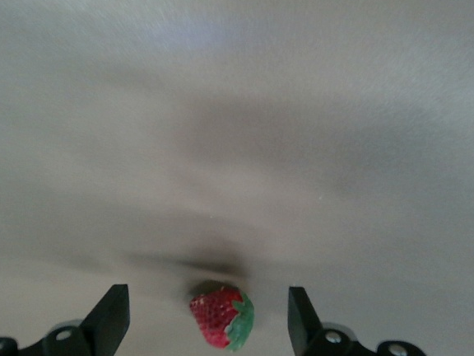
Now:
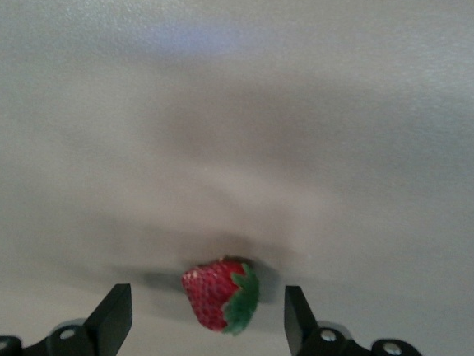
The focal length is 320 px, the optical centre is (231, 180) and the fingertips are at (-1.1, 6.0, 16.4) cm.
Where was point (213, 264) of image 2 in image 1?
[216, 291]
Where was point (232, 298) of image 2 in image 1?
[233, 322]
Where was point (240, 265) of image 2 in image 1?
[239, 293]
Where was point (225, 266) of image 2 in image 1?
[226, 295]
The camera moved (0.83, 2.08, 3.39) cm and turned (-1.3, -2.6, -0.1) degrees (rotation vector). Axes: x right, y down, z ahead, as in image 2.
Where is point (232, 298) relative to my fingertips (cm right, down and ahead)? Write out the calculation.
In image 1: (233, 322)
Lens distortion: small
Without the rotation = (233, 322) rotated by (1.3, 2.6, 0.1) degrees = (247, 314)
Parallax in y = 314 − 298 = 16 px
Pixels from centre = 314 − 180 = 134 px
Depth = (focal length × move down − pixels from centre × move ahead) ÷ parallax = (320 × 2.08 − 134 × 3.39) ÷ 16 = (665.6 − 454.26) ÷ 16 = 211.34 ÷ 16 = 13.2 cm
Right of the camera = (x − centre x) × depth ÷ focal length = (232 − 231) × 13.2 ÷ 320 = 0.0 cm
Down from the camera = (y − centre y) × depth ÷ focal length = (298 − 180) × 13.2 ÷ 320 = 4.9 cm
Offset = (right, down, depth) − fingertips = (0.0, 4.9, 13.2) − (-1.1, 6.0, 16.4) = (1.1, -1.1, -3.2) cm
If I closed now, would that point be between the fingertips? maybe
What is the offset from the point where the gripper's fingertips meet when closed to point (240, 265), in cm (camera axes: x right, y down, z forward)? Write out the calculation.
In image 1: (239, 293)
Lens distortion: small
Without the rotation = (239, 293) rotated by (1.3, 2.6, 0.1) degrees = (253, 285)
Parallax in y = 285 − 265 = 20 px
Pixels from centre = 285 − 180 = 105 px
Depth = (focal length × move down − pixels from centre × move ahead) ÷ parallax = (320 × 2.08 − 105 × 3.39) ÷ 20 = (665.6 − 355.95) ÷ 20 = 309.65 ÷ 20 = 15.5 cm
Right of the camera = (x − centre x) × depth ÷ focal length = (240 − 231) × 15.5 ÷ 320 = 0.4 cm
Down from the camera = (y − centre y) × depth ÷ focal length = (265 − 180) × 15.5 ÷ 320 = 4.1 cm
Offset = (right, down, depth) − fingertips = (0.4, 4.1, 15.5) − (-1.1, 6.0, 16.4) = (1.5, -1.9, -0.9) cm
If I closed now, would that point be between the fingertips? no
